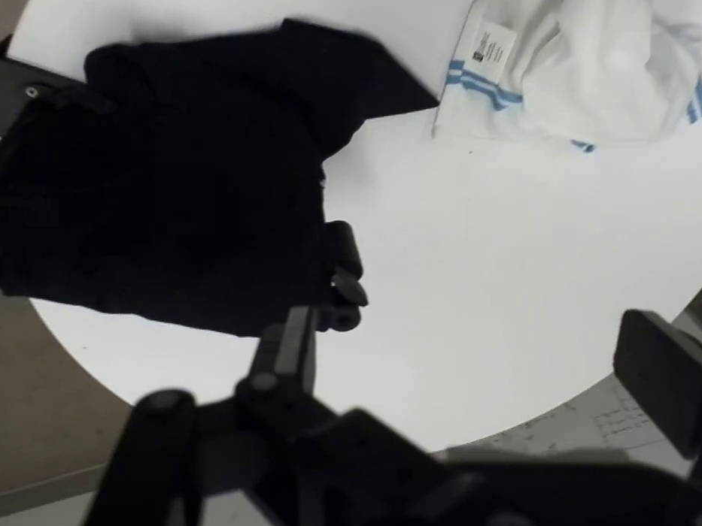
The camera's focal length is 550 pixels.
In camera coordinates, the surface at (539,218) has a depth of 636 millimeters.
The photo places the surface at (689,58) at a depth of 494 millimeters.
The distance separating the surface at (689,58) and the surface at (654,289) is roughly 333 millimeters.
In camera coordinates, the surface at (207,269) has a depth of 355 millimeters.
